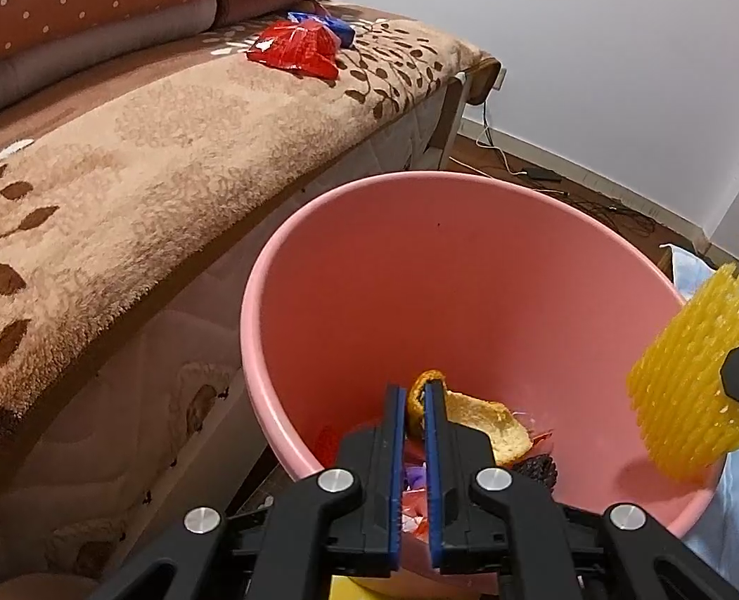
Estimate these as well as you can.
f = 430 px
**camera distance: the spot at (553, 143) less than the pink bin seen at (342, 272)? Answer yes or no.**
No.

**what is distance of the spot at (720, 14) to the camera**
85.7 centimetres.

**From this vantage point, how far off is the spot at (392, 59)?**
49.7 centimetres.

